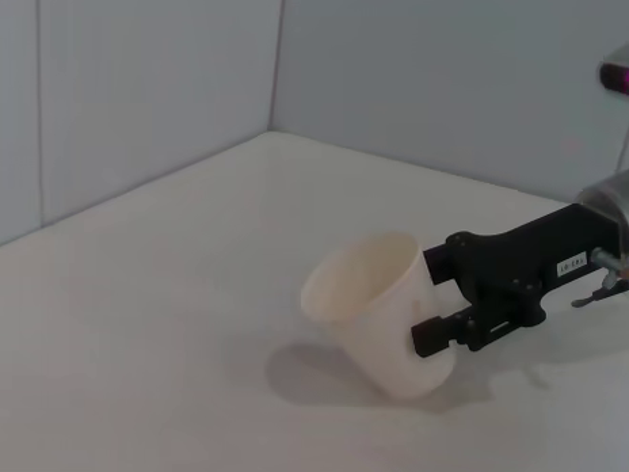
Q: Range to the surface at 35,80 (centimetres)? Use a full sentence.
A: Along the camera's viewing axis, the surface at 35,80 is 59.7 cm out.
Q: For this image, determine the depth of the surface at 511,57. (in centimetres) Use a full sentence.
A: The z-distance from the camera to the surface at 511,57 is 84.3 cm.
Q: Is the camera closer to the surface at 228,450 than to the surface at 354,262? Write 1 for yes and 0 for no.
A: 1
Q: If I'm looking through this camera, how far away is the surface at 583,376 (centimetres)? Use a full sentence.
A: The surface at 583,376 lies at roughly 54.6 cm from the camera.
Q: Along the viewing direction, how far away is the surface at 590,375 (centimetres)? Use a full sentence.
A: The surface at 590,375 has a depth from the camera of 54.9 cm.
